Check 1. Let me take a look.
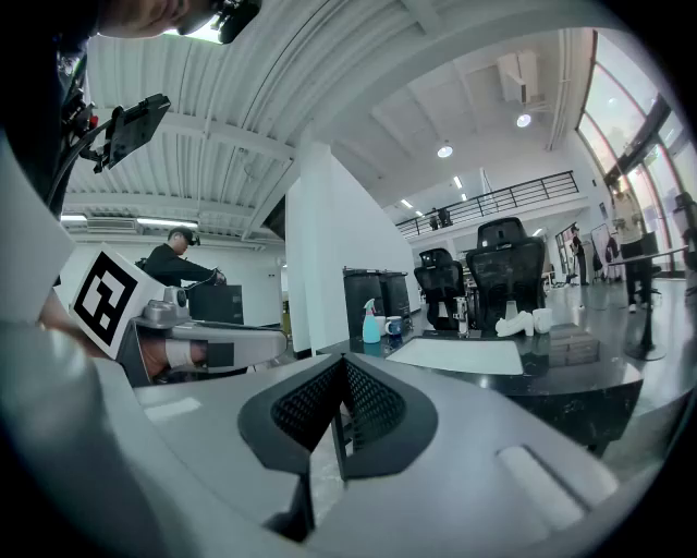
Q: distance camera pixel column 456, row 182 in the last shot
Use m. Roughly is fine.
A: 5.3
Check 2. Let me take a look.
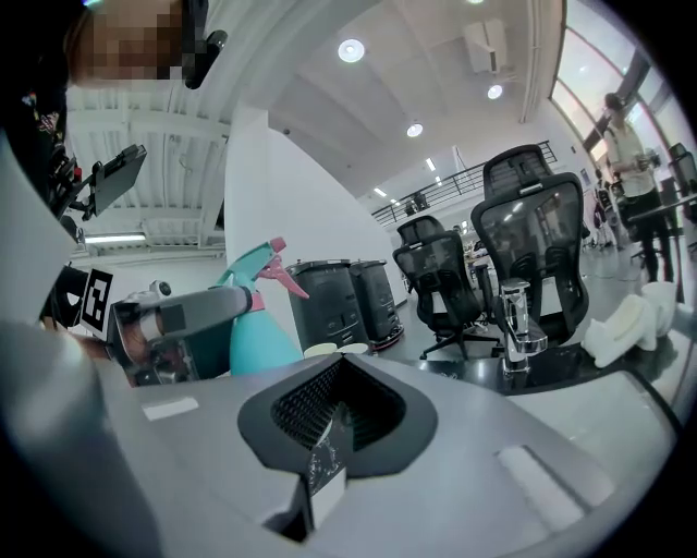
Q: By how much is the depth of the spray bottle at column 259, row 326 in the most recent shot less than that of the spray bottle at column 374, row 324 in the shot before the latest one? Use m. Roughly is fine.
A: 0.6
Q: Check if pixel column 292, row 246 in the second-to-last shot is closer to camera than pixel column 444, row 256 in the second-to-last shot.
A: No.
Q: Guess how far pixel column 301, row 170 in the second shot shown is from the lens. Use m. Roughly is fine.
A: 2.3
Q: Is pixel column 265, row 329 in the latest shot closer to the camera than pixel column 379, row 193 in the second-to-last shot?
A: Yes.
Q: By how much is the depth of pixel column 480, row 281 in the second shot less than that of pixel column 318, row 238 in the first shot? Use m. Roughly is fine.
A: 0.3
